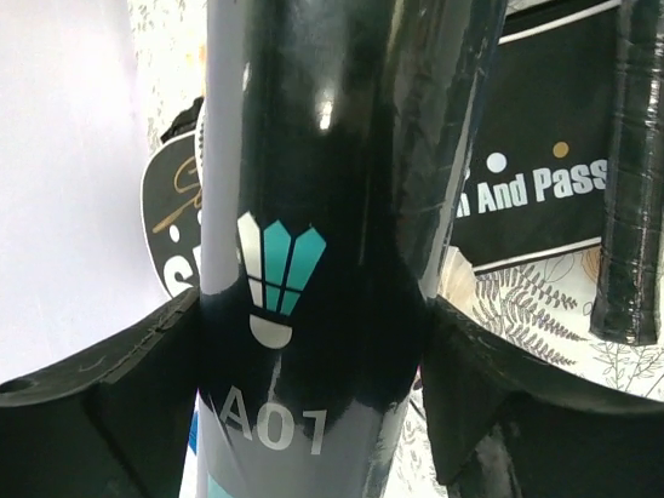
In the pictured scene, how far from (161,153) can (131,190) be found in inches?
4.55

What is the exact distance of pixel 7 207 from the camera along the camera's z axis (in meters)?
0.554

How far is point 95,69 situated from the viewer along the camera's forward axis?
604mm

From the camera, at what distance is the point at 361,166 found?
0.290 feet

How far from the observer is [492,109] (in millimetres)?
285

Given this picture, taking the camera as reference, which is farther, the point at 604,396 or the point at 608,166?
the point at 608,166

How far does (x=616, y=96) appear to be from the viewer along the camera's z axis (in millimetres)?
223

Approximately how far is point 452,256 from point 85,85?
0.539m

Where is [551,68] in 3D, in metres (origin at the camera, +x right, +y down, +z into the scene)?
(0.120, -0.098, 0.257)

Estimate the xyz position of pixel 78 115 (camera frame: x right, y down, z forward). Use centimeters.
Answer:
(-33.1, -17.4, 59.7)

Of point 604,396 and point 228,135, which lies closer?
point 604,396

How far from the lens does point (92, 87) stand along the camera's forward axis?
0.606 metres

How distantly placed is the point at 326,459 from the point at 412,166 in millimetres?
74

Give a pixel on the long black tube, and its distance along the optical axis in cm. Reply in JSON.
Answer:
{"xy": [315, 124], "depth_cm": 8.6}

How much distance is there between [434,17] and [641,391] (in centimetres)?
28.0

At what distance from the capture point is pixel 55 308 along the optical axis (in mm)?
608

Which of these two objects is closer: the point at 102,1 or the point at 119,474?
the point at 119,474

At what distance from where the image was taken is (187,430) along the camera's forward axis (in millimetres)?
120
